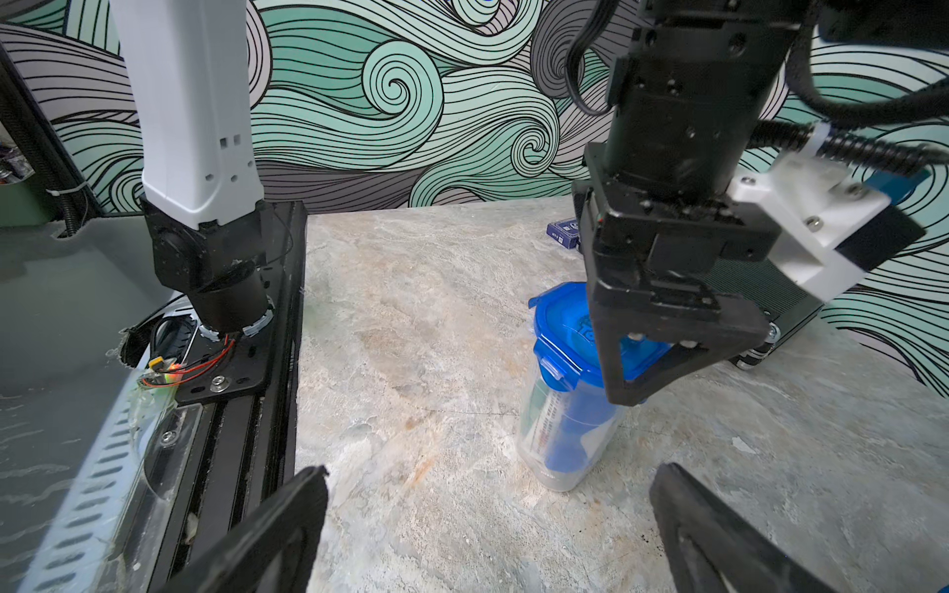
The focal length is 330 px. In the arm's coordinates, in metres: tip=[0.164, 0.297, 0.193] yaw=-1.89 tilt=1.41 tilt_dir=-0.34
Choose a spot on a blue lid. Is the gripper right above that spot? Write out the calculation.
Blue lid: pixel (565, 347)
Where the gripper would land: below the picture
Gap right in the picture: about 0.054 m
Gap up in the picture: about 0.099 m
Picture right, in the arm's axes = (cos(yaw), sin(yaw)) = (cos(-1.89), sin(-1.89)) = (-0.314, -0.949)
Picture up, in the arm's axes = (-sin(yaw), cos(yaw)) = (0.949, -0.314)
Move = gap right * picture right + gap up * picture up = 0.054 * (-0.314, -0.949) + 0.099 * (0.949, -0.314) = (0.077, -0.082) m
New position = tip + move = (0.164, 0.297) + (0.077, -0.082) = (0.241, 0.215) m
Distance to move = sqrt(0.077^2 + (-0.082)^2) = 0.112 m
Lined up (within 0.02 m)? 0.112 >= 0.02, so no
